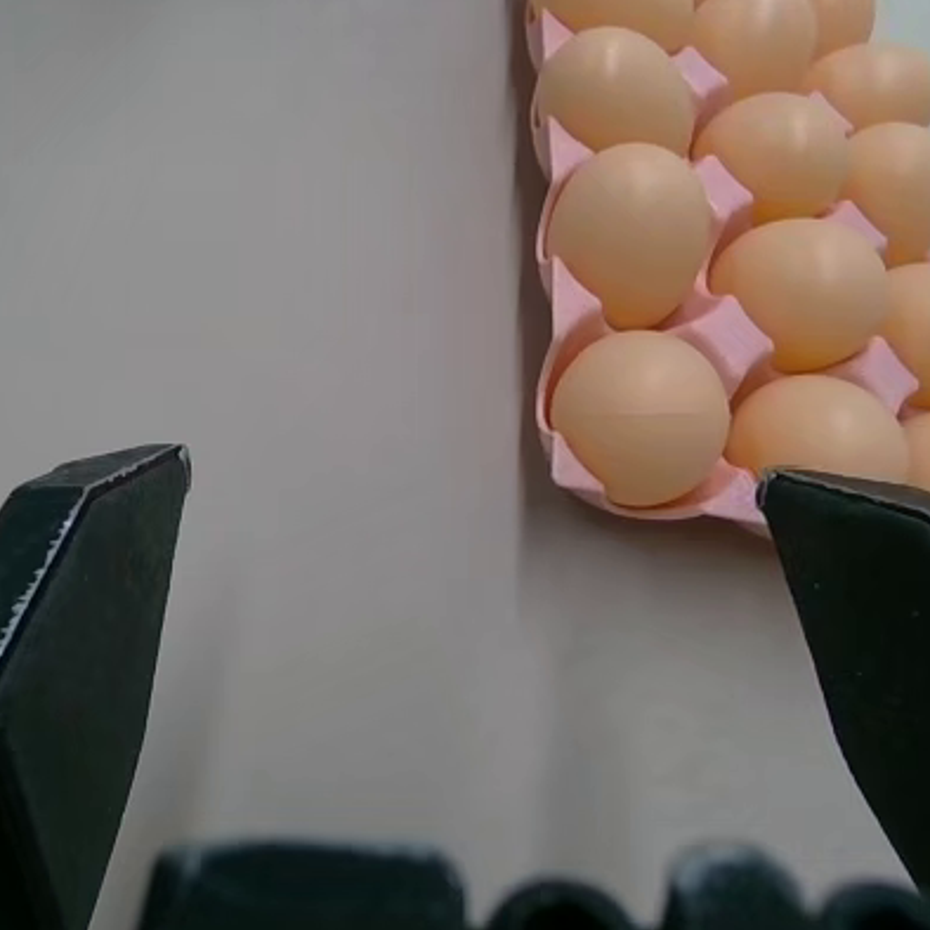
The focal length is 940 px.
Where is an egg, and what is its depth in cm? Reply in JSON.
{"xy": [640, 400], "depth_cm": 19.5}
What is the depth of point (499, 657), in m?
0.194
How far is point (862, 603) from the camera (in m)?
0.083
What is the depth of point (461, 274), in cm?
25.1
